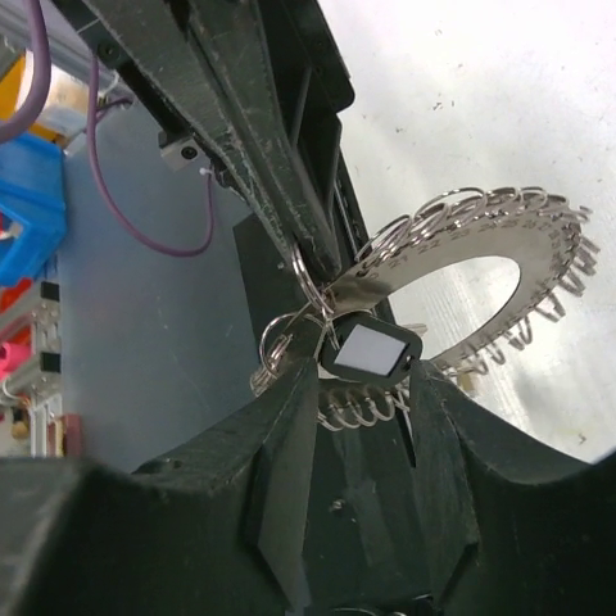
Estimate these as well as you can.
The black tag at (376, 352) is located 11 mm from the end effector's fingertips.
